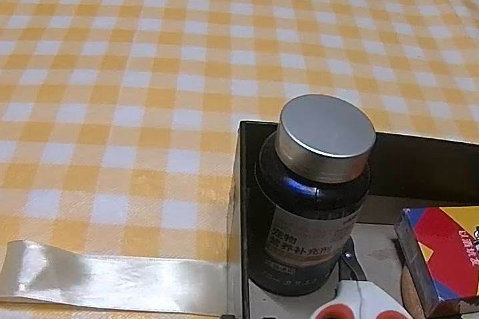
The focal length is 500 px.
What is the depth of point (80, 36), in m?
0.38
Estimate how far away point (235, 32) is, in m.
0.41
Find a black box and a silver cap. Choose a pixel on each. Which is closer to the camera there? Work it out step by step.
Black box: at (411, 169), depth ≈ 26.3 cm
Silver cap: at (326, 137), depth ≈ 19.7 cm
Compare the depths: 19.7 < 26.3
Answer: silver cap
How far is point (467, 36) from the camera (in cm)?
44.5
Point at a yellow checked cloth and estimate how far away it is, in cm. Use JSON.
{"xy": [78, 113], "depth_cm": 32.1}
